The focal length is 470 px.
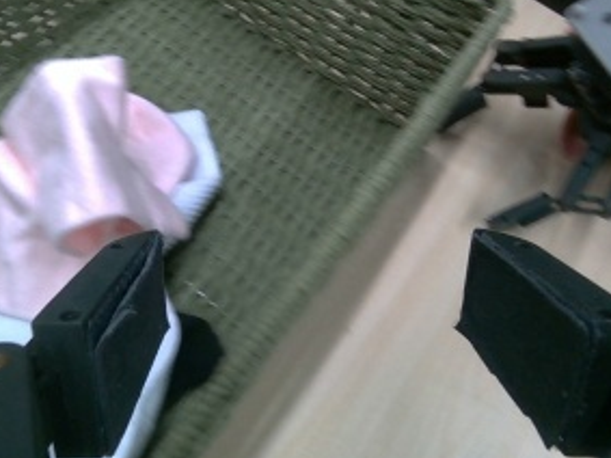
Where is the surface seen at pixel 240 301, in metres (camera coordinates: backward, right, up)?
(-0.259, -0.036, -0.040)

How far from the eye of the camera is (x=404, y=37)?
0.960ft

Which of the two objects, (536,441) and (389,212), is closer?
(536,441)

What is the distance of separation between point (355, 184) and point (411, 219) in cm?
4.3

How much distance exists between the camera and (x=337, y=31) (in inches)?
12.53

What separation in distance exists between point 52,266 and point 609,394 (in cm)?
21.0

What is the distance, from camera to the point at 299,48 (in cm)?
34.8

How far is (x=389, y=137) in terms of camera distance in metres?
0.339

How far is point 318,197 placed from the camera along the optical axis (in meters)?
0.302

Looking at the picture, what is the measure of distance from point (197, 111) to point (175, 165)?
5.4cm

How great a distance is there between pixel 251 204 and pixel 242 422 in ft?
0.412

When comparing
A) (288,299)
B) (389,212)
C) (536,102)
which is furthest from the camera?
(536,102)

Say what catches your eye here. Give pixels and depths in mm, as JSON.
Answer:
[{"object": "pink cloth", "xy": [80, 176], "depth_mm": 178}]

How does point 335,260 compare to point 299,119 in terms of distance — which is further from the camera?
point 299,119

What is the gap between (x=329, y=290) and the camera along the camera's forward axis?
0.278 metres

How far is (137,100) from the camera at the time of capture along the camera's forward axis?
0.276 m

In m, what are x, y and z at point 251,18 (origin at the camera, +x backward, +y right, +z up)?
(-0.356, -0.042, 0.162)

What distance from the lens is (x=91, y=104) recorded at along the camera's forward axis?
0.191 metres
